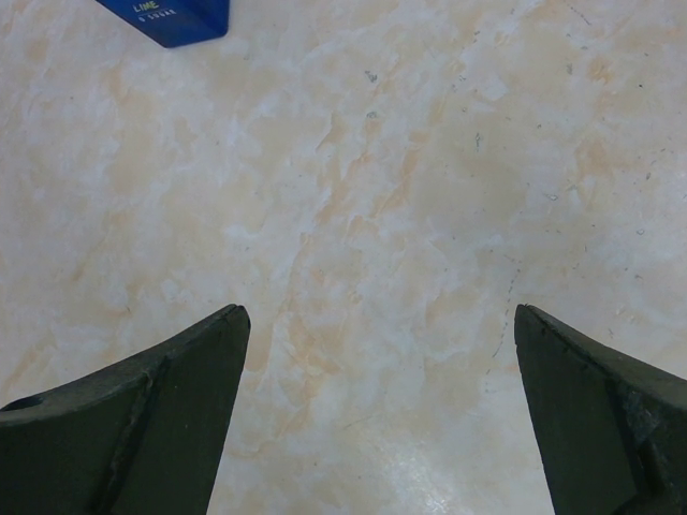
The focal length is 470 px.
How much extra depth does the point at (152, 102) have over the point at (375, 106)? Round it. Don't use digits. eight centimetres
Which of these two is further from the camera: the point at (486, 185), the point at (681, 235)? the point at (486, 185)
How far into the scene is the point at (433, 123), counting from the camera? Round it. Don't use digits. twenty-seven centimetres
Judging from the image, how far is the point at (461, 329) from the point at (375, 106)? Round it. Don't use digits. fifteen centimetres
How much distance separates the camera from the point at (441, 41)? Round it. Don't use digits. twenty-seven centimetres
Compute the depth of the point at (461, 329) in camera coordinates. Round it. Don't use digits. twenty-five centimetres
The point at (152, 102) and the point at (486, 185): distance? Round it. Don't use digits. twenty-six centimetres
